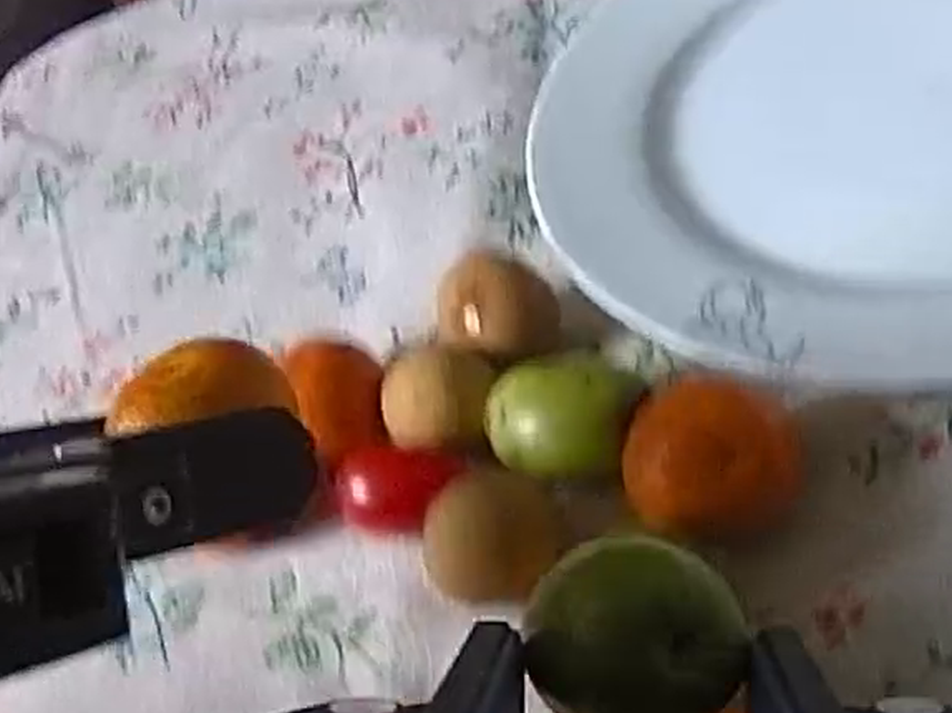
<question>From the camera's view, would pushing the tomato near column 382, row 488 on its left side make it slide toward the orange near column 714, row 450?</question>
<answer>Yes</answer>
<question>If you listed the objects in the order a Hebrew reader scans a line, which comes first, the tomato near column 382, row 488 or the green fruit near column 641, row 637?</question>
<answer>The green fruit</answer>
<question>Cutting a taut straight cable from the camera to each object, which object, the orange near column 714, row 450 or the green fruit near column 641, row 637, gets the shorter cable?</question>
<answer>The green fruit</answer>
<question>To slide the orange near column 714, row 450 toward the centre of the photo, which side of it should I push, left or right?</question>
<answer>Right</answer>
